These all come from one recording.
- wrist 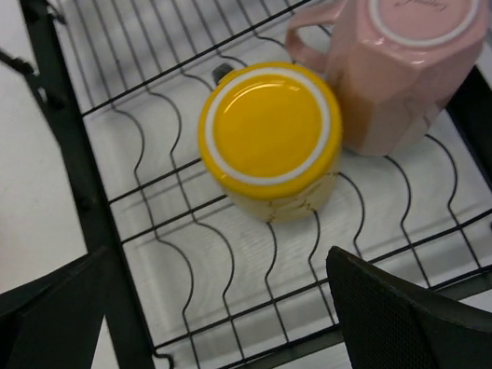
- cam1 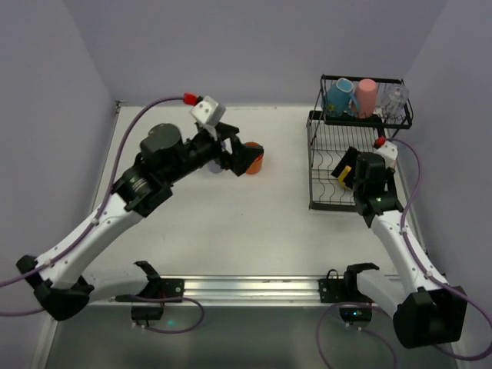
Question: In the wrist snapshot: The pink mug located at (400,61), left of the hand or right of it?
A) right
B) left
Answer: A)

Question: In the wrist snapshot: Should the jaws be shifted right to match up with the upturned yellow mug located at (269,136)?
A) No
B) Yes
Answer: B)

